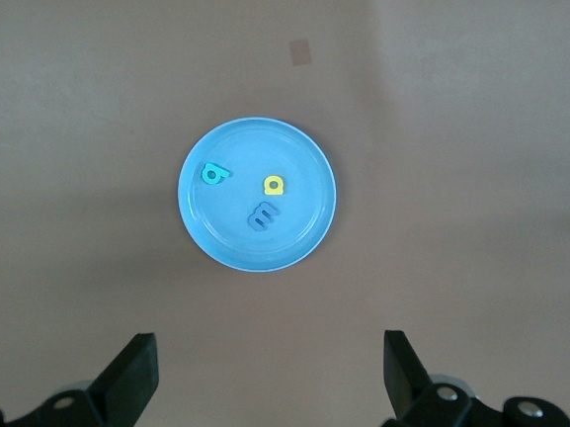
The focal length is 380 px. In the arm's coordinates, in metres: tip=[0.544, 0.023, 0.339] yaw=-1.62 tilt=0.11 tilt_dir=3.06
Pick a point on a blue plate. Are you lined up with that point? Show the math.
Blue plate: at (293, 210)
Going straight down, the gripper lands at: (289, 191)
Gap right in the picture ≈ 0.005 m
Gap up in the picture ≈ -0.025 m
Picture right, in the arm's axes = (cos(yaw), sin(yaw)) = (cos(-1.62), sin(-1.62)) = (-0.049, -0.999)
Picture up, in the arm's axes = (-sin(yaw), cos(yaw)) = (0.999, -0.049)
Move = gap right × picture right + gap up × picture up = 0.005 × (-0.049, -0.999) + (-0.025) × (0.999, -0.049) = (-0.025, -0.004) m
Goal = tip + move = (0.544, 0.023) + (-0.025, -0.004) = (0.519, 0.019) m
Distance to move = √((-0.025)² + (-0.004)²) = 0.025 m
Lined up (within 0.02 m)? 0.025 ≥ 0.02, so no
